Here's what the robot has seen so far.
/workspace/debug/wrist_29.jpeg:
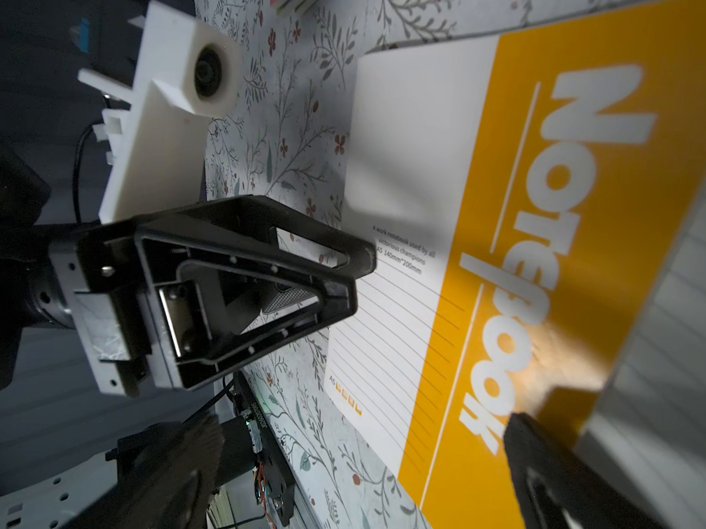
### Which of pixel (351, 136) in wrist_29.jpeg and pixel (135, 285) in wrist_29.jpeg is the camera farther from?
pixel (351, 136) in wrist_29.jpeg

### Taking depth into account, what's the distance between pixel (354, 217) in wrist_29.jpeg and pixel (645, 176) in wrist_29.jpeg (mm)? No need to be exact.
129 millimeters

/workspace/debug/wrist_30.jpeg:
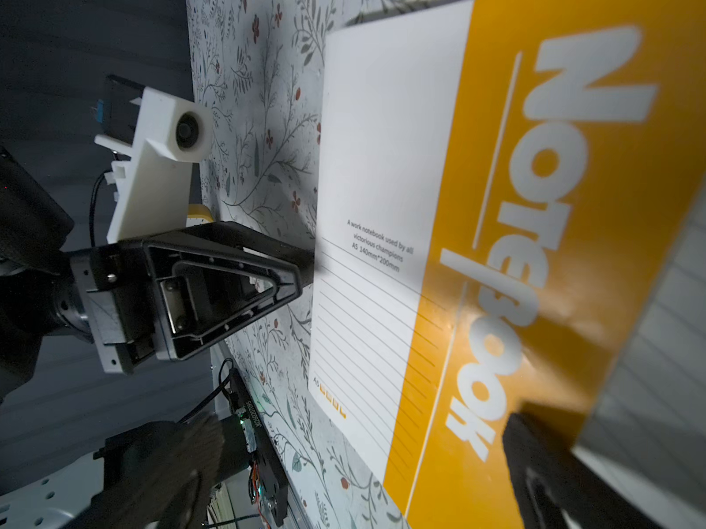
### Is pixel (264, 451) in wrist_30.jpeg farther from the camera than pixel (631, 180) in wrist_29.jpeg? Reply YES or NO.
YES

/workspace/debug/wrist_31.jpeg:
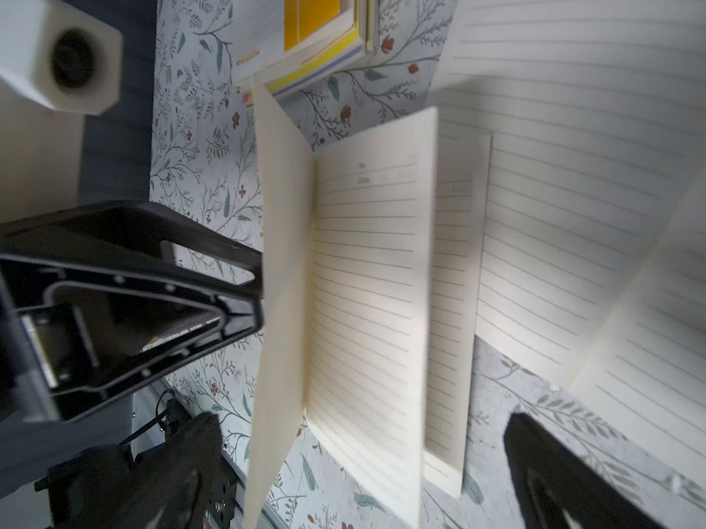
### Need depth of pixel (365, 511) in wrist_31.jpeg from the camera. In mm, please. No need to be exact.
234 millimeters

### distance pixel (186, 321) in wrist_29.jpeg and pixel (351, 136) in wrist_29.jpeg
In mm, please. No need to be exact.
123 millimeters

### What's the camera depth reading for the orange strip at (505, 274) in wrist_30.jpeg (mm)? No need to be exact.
92 millimeters

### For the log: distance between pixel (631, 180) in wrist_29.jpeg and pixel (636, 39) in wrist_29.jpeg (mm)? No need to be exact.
33 millimeters

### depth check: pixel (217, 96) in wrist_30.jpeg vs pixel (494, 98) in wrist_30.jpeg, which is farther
pixel (217, 96) in wrist_30.jpeg

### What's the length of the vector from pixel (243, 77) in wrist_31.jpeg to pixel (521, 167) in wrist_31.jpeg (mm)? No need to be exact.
246 millimeters

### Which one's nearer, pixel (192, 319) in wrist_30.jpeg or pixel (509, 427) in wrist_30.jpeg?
pixel (509, 427) in wrist_30.jpeg

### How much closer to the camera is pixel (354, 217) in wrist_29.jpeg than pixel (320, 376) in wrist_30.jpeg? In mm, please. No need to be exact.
32 millimeters

